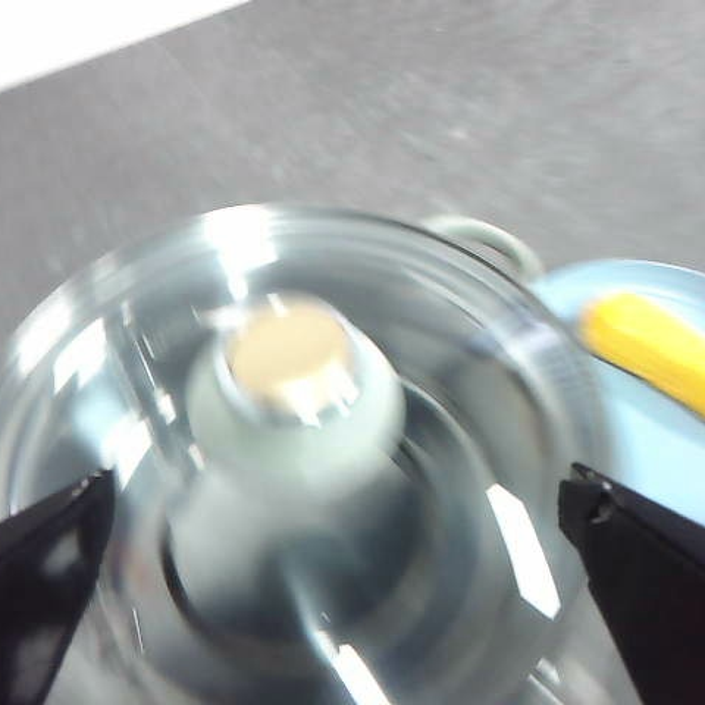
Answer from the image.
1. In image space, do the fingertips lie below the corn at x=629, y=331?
yes
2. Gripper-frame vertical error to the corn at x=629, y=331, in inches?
down 2.2 inches
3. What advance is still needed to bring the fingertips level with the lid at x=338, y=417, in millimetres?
85 millimetres
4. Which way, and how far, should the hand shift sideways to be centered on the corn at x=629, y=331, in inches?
right 6.8 inches
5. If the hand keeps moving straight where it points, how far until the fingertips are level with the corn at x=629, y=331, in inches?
10.5 inches
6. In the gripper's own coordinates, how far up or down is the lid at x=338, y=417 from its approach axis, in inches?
down 1.0 inches
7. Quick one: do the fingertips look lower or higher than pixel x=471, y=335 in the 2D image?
lower
